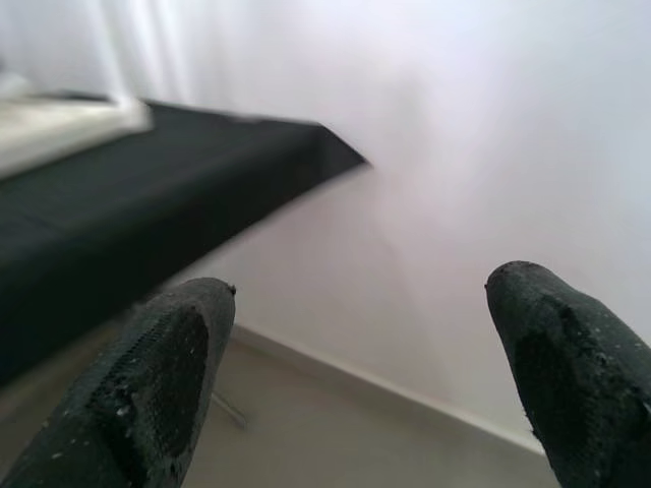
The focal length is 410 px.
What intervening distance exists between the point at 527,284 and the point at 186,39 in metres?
0.872

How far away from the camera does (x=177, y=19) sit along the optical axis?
2.575 feet

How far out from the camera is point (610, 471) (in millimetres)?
62

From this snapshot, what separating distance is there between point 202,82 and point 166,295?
839 mm

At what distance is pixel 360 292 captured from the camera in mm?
855

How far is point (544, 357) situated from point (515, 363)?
0.042ft

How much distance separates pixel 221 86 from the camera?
808 millimetres

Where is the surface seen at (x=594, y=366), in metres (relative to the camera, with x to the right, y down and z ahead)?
(0.041, 0.019, 0.063)

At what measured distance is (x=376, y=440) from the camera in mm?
838

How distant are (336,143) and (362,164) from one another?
0.190ft

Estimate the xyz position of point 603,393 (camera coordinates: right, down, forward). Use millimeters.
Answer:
(41, 23, 60)

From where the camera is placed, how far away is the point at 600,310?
72 mm

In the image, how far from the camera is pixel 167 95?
901mm

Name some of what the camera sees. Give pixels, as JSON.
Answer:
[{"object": "pale slab", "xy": [61, 120]}]

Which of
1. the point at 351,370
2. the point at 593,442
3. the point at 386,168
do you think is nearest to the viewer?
the point at 593,442

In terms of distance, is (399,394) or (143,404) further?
(399,394)

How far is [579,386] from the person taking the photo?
0.065 m

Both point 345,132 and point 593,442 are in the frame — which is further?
point 345,132
